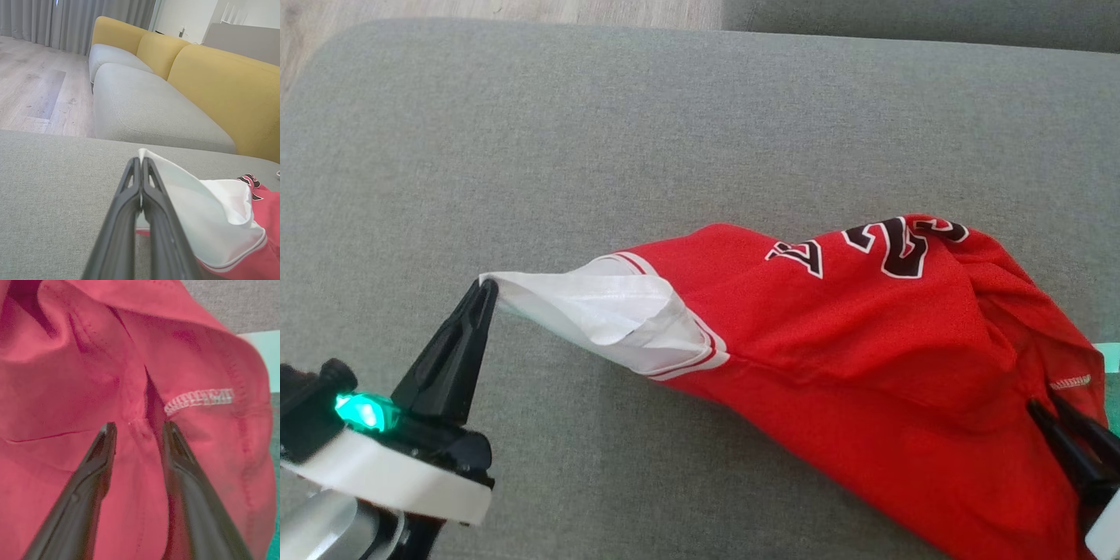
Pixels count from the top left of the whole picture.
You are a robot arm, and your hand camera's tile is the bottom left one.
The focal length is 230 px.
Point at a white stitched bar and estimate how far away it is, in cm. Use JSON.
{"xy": [198, 400], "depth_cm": 10.2}
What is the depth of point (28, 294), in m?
0.126
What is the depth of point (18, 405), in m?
0.119
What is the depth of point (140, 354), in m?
0.115
